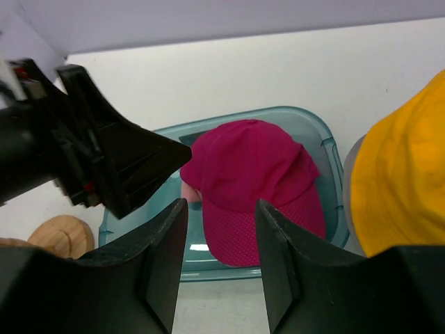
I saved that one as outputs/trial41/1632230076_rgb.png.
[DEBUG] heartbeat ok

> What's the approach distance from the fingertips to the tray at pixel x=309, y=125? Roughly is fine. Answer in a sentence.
In the pointing direction, the distance still to close between the jaws and the tray at pixel x=309, y=125 is 225 millimetres.
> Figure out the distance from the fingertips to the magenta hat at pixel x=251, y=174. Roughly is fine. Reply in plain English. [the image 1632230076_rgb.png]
Distance from the fingertips to the magenta hat at pixel x=251, y=174: 215 millimetres.
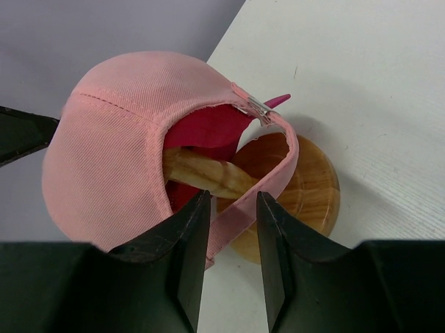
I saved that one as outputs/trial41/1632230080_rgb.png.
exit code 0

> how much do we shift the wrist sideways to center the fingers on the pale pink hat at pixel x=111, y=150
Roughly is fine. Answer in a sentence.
Taken left-right from the claw, the pale pink hat at pixel x=111, y=150 is located 61 millimetres to the left.
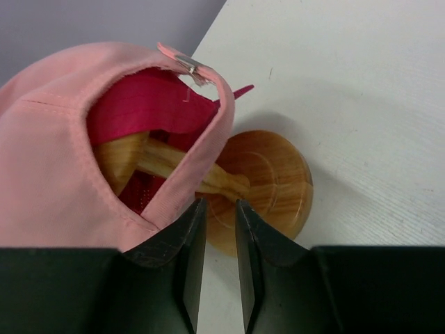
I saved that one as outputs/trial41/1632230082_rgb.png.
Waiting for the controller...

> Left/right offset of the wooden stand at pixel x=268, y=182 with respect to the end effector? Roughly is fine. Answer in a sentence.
The lateral shift required before the jaws line up with the wooden stand at pixel x=268, y=182 is 55 millimetres to the right.
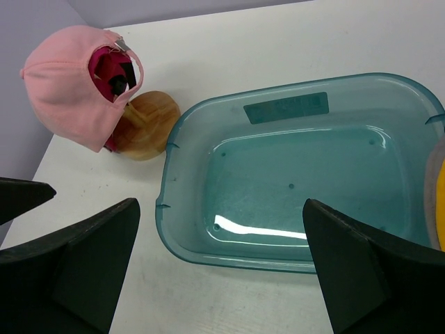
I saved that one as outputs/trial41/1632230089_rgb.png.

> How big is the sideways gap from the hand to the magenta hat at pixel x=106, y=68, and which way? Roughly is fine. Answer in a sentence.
Taken left-right from the claw, the magenta hat at pixel x=106, y=68 is located 171 millimetres to the left.
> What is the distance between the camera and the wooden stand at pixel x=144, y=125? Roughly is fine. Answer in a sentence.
The z-distance from the camera to the wooden stand at pixel x=144, y=125 is 550 millimetres.
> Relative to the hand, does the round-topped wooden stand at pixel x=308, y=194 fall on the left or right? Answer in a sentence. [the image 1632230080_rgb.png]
To reach the round-topped wooden stand at pixel x=308, y=194, the hand has to go right.
